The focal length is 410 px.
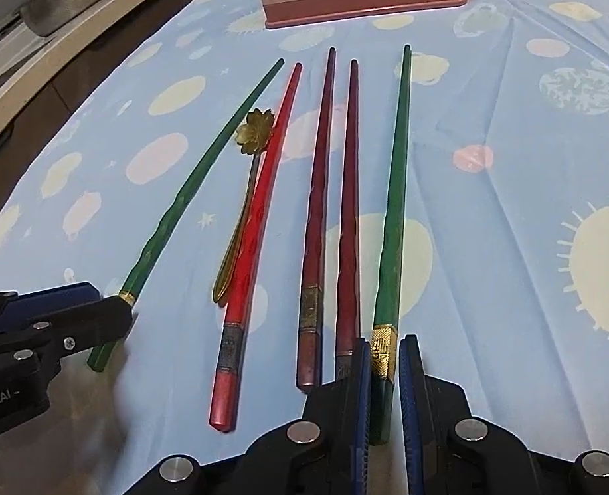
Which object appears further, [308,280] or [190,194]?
[190,194]

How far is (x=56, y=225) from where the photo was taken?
0.257 m

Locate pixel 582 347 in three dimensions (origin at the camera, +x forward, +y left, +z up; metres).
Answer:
(0.108, -0.088, -0.033)

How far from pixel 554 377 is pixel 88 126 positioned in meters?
0.407

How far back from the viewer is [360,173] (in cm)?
18.8

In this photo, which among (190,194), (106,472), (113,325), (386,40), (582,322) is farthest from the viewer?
(386,40)

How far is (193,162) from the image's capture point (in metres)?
0.238

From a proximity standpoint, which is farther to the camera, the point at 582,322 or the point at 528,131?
the point at 528,131

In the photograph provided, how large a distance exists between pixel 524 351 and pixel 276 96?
0.698 feet

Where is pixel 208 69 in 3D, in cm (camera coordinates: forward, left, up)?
(32.4, 8.8, 15.0)

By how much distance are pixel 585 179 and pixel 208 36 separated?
14.97 inches

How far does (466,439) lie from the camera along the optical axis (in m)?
0.065

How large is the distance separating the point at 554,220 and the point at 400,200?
6.5cm

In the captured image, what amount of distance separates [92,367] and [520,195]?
20.2cm

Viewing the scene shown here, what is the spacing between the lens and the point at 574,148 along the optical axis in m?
0.158

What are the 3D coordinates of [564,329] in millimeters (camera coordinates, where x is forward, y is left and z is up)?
(115, -85, -28)

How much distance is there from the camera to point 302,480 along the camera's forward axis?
2.59 inches

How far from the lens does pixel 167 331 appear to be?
0.549ft

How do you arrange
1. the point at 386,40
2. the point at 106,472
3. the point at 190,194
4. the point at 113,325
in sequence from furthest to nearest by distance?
the point at 386,40
the point at 190,194
the point at 113,325
the point at 106,472

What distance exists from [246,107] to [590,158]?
20.5cm

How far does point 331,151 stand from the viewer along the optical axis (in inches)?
8.04

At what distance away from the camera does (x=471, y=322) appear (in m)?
0.128

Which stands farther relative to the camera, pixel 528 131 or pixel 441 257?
pixel 528 131
